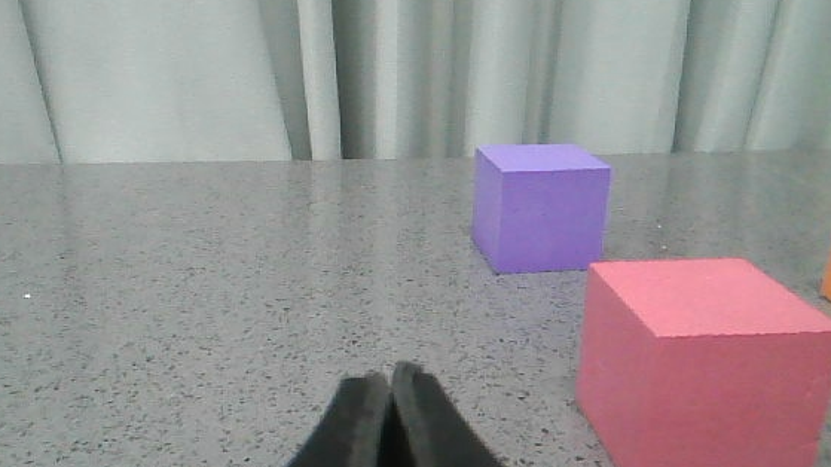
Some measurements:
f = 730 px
how far away is the pink-red block at <709, 365> from the camera in this shot
(in inches) 9
With the gripper opened to 1 inch, will the purple block at <541, 197> fit between the fingers? no
Depth of the purple block at <541, 197> from the viewer? (in inches) 16
